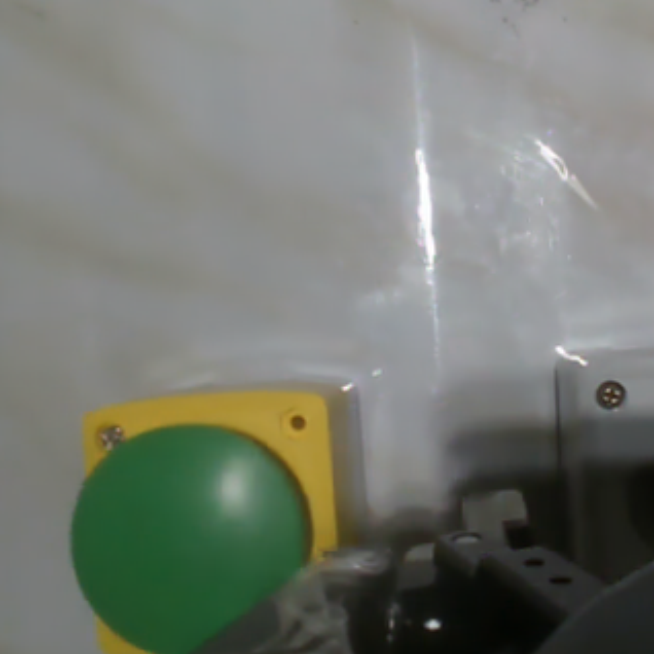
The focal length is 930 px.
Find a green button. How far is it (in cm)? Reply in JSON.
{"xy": [192, 519], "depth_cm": 24.0}
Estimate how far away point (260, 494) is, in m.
0.24
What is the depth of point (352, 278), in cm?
32.6
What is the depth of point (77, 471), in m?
0.33
